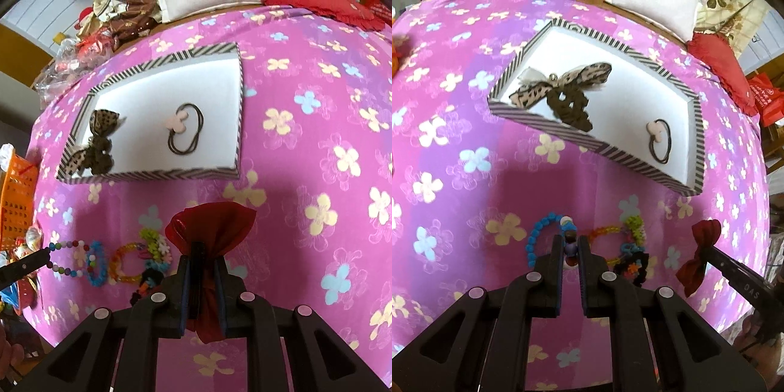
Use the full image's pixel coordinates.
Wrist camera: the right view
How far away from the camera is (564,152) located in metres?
0.228

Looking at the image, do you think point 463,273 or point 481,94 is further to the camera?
point 481,94

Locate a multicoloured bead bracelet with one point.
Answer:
[570, 248]

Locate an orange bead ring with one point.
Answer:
[603, 232]

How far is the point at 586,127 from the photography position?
22.4 cm

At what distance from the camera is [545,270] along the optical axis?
0.084 m

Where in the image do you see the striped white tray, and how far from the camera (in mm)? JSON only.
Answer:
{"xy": [620, 157], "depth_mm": 229}

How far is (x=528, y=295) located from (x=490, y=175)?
16.9cm

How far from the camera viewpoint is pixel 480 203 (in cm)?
18.6

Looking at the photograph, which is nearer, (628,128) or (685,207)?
(628,128)

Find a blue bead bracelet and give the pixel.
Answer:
[535,238]

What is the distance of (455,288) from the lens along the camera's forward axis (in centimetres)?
16.0

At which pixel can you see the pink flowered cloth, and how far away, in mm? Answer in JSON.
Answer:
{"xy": [451, 211], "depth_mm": 172}

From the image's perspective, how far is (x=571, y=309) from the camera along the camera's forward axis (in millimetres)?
205

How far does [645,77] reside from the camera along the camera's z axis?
29.9cm

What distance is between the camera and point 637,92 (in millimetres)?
284

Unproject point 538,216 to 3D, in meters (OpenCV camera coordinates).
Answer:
(-0.056, 0.023, 0.208)

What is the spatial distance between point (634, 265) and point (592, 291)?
162 mm

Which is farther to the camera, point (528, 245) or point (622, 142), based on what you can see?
point (622, 142)

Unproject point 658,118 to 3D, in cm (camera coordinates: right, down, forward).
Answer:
(12.8, -13.7, 29.2)

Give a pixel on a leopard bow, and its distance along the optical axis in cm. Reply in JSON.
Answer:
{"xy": [559, 83], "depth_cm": 21.5}

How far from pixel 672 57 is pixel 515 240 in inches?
22.39

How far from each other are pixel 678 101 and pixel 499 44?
36.4 cm
